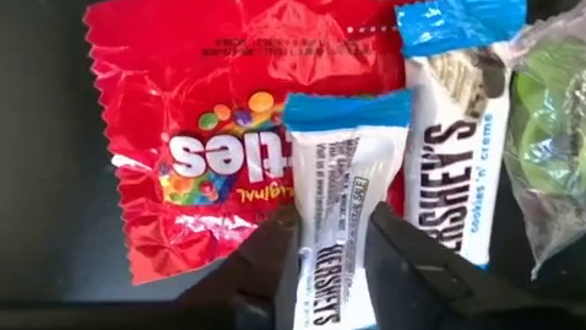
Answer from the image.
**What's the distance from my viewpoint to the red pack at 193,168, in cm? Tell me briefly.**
9.7 cm.

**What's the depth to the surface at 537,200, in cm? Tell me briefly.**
Approximately 11.9 cm.

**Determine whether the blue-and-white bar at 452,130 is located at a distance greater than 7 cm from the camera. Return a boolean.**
True

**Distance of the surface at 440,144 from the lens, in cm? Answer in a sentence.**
It's roughly 10.0 cm from the lens.

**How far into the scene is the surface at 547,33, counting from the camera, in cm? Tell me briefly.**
Roughly 9.8 cm from the viewpoint.

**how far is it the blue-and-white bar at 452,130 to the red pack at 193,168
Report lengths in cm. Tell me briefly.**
roughly 6.4 cm

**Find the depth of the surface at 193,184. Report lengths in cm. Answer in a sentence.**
It's roughly 9.8 cm from the lens.

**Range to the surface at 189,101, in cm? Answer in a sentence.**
Its depth is about 9.0 cm.

